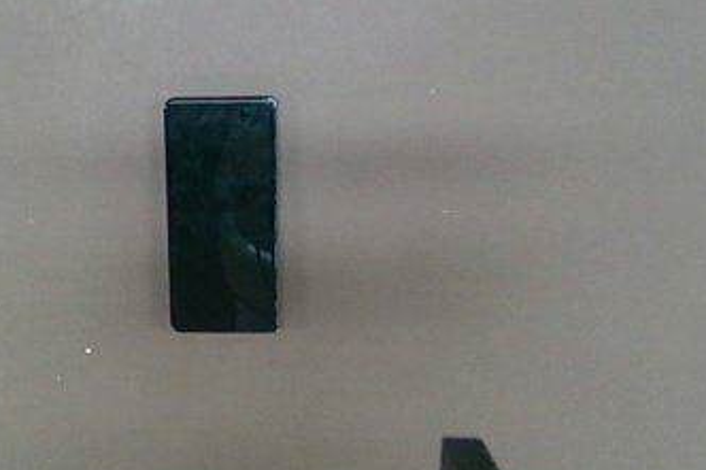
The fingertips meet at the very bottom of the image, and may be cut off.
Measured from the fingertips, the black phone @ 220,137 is 37.3 centimetres away.
